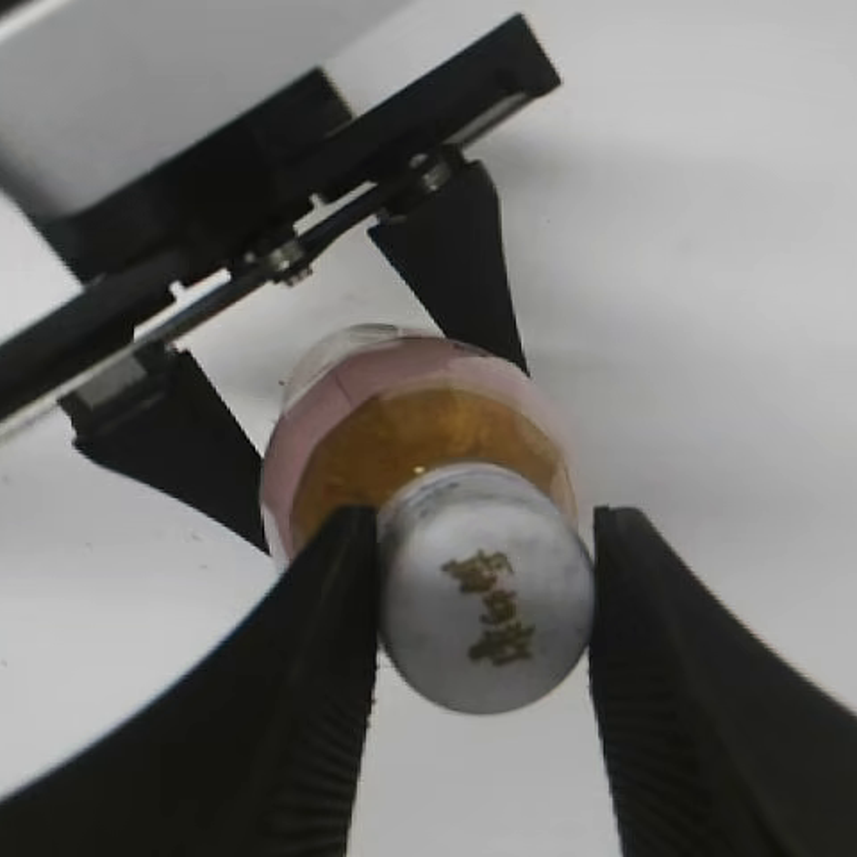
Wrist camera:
Prompt: How far left or right of the fingertips is the bottle? Measure in cm. Round it.
Response: 1 centimeter left

Prompt: How far does the hand need to go straight ahead to be even with the bottle?
(A) 3 centimeters
(B) 1 centimeter
Response: (A)

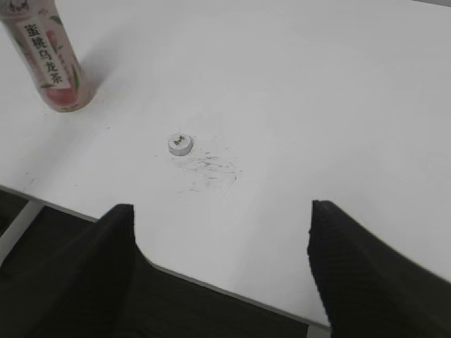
Prompt: How far left or right of the fingertips is the bottle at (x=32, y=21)?
(A) 20 centimeters left
(B) 20 centimeters right
Response: (A)

Prompt: How far does the hand need to go straight ahead to be even with the bottle?
(A) 51 centimeters
(B) 149 centimeters
(C) 88 centimeters
(D) 30 centimeters
Response: (D)

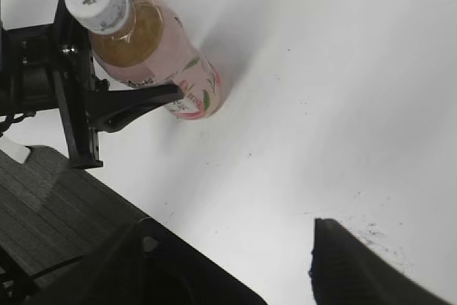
Prompt: How far left or right of the fingertips is the white cap?
(A) 7 centimeters right
(B) 7 centimeters left
Response: (B)

Prompt: How far does the hand need to go straight ahead to be even with the bottle?
(A) 55 centimeters
(B) 100 centimeters
(C) 30 centimeters
(D) 16 centimeters
Response: (D)

